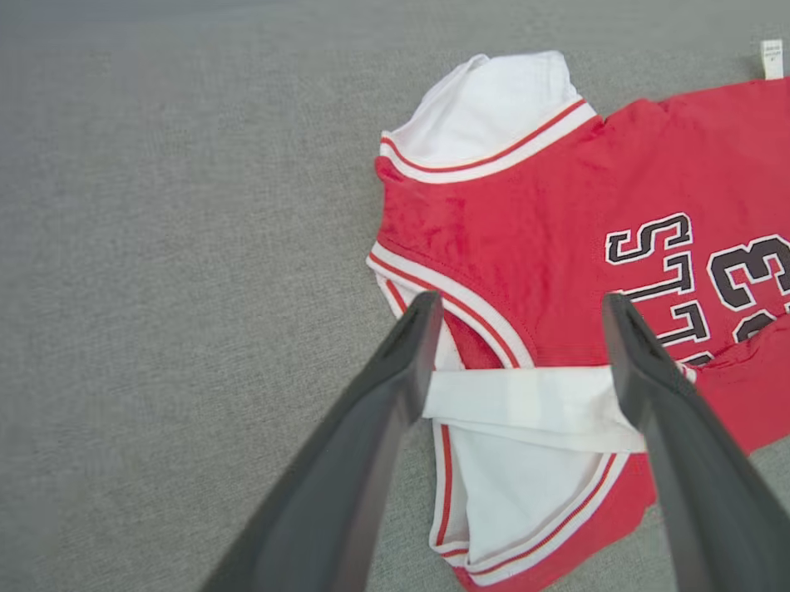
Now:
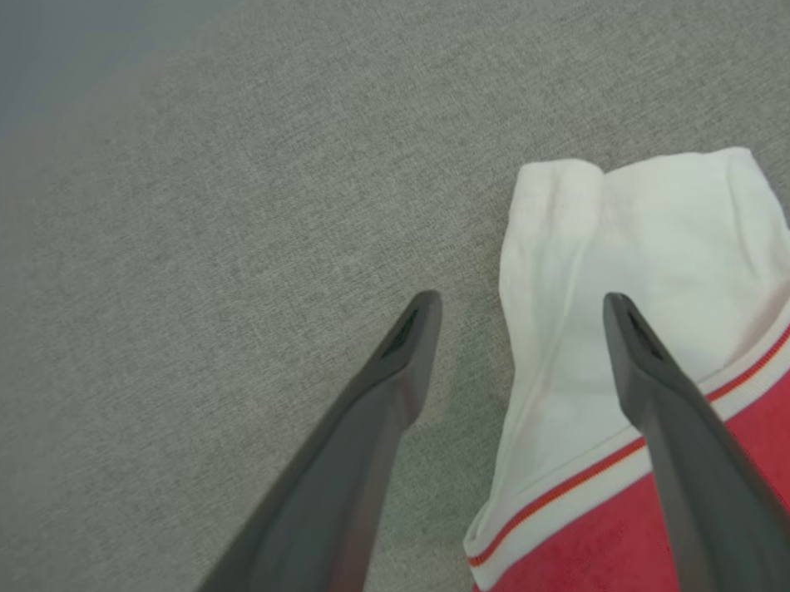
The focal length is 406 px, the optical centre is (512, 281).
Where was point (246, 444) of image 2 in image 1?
[288, 250]
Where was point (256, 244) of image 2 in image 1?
[322, 137]
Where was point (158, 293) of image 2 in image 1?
[244, 150]
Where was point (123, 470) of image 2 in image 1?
[187, 253]
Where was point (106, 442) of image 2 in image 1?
[178, 234]
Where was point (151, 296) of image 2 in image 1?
[239, 151]
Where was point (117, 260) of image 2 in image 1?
[216, 125]
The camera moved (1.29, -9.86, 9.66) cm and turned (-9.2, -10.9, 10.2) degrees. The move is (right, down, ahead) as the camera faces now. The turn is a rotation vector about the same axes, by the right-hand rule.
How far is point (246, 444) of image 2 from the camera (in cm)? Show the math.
Same point in image 1: (288, 250)
Lens distortion: too large to triangulate
Depth ~ 14.9 cm
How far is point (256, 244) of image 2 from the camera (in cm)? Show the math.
Same point in image 1: (322, 137)
Lens distortion: small
Corrected for the turn = (322, 137) rotated by (9.2, 10.9, -10.2) degrees = (373, 103)
Disparity in y = 103 - 244 = -141 px
Pixels from centre = 103 - 281 = -178 px
Depth = (focal length * move down - pixels from centre * move ahead) / disparity = (406 * (-9.86) - (-178) * 9.66) / (-141) = (-4003.16 - (-1719.48)) / (-141) = -2283.68 / (-141) = 16.2 cm
